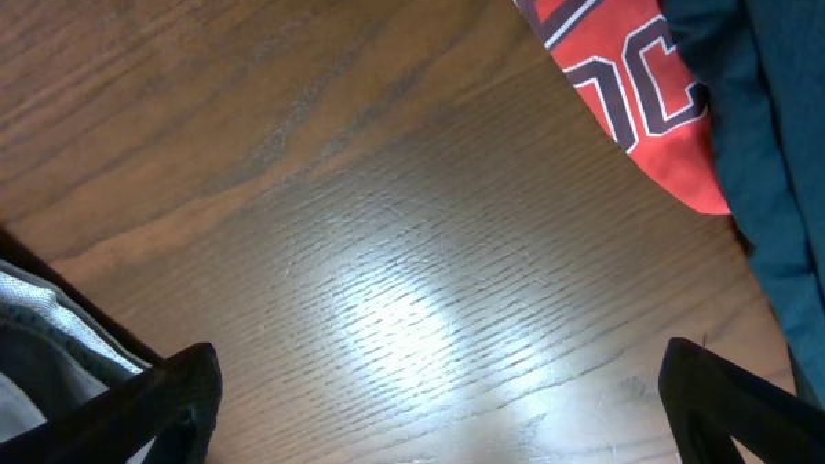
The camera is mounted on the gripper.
[request] Operator check: the red T-shirt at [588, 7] left or right of TCP?
[reply] right
[request] Operator check: the navy garment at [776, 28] left or right of TCP?
[reply] right
[request] From the fingertips, how far forward (along the gripper axis) is the navy garment?
[reply] approximately 9.8 centimetres
